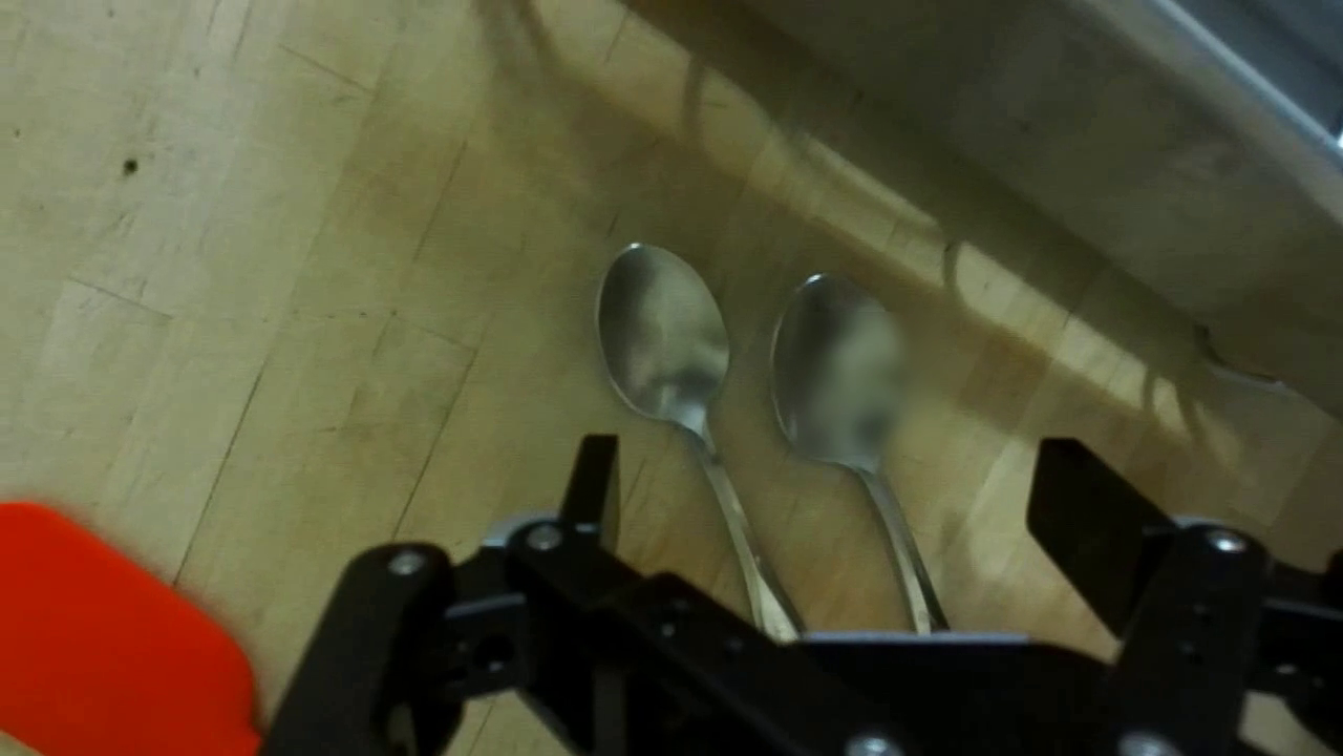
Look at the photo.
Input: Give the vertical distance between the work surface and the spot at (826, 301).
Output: It's 2.1 cm up.
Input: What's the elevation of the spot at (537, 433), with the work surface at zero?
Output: Its height is 0.0 cm.
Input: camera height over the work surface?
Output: The camera is at 21.0 cm.
